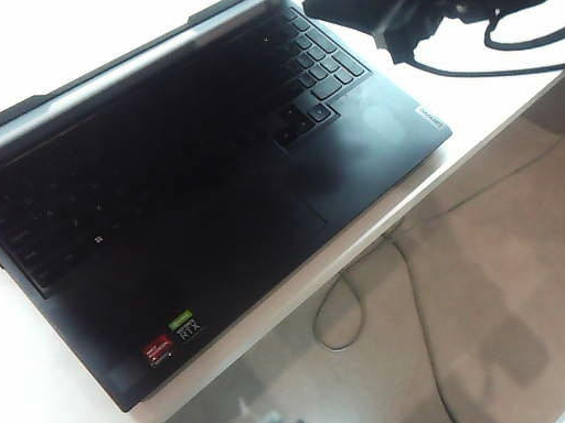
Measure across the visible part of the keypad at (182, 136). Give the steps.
Real span: about 33.7 cm
Edges: (1, 241), (338, 46)
Span in the image = sqrt((338 - 1)^2 + (241 - 46)^2) = 389 px
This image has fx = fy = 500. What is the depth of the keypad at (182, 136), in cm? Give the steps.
Distance from the camera = focal length * real span / span in the image = 500 * 33.7 / 389 = 43.3 cm
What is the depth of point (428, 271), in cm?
127.8
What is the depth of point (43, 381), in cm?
33.8
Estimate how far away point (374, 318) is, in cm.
119.6
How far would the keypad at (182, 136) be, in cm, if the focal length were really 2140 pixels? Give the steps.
Distance from the camera = focal length * real span / span in the image = 2140 * 33.7 / 389 = 185.4 cm
